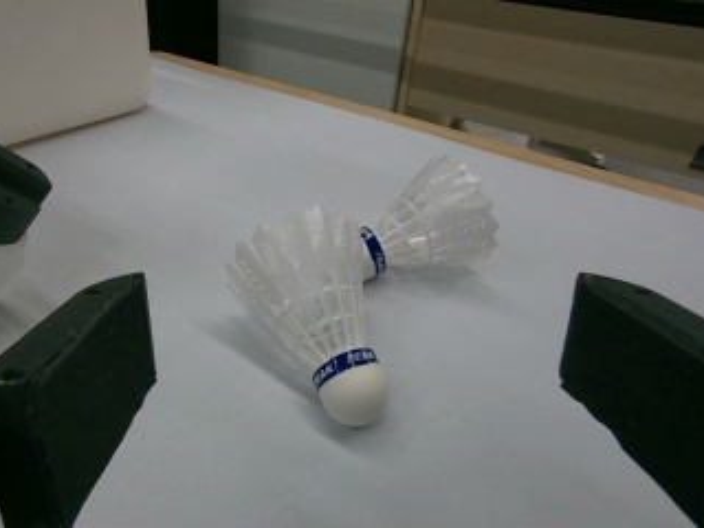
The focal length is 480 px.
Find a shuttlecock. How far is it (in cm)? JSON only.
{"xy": [295, 269], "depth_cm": 19.0}
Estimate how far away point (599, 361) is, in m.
0.084
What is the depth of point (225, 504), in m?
0.152
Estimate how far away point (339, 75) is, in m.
1.570
